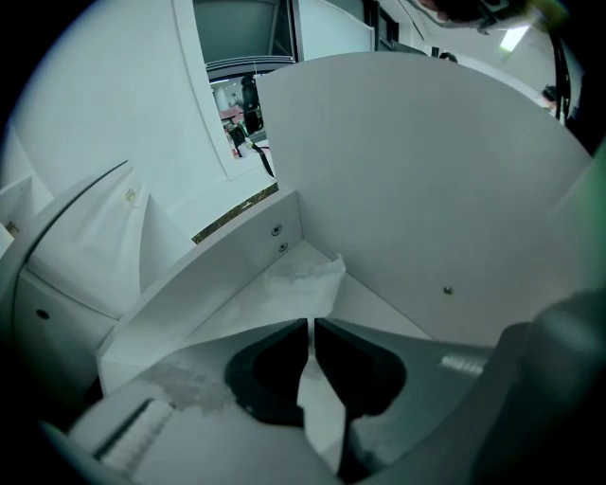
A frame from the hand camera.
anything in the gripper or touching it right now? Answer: Can't tell for sure, maybe something pale between the fingers
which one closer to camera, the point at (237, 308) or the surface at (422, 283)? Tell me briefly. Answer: That's the surface at (422, 283).
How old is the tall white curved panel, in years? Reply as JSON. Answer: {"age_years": null, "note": "can't tell from a photo"}
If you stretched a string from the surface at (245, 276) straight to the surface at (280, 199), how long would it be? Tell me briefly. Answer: About 10.1 centimetres, straight-line.
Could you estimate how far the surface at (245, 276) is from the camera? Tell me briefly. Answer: The surface at (245, 276) sits about 16.7 centimetres away.
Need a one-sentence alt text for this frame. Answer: A wide-angle wrist-camera view of dark gripper fingers pointing into a corner between white panels.
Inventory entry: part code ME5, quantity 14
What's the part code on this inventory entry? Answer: The part code is ME5.
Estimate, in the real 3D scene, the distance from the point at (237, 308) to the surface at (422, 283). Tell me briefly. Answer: Estimated: 19.4 centimetres.
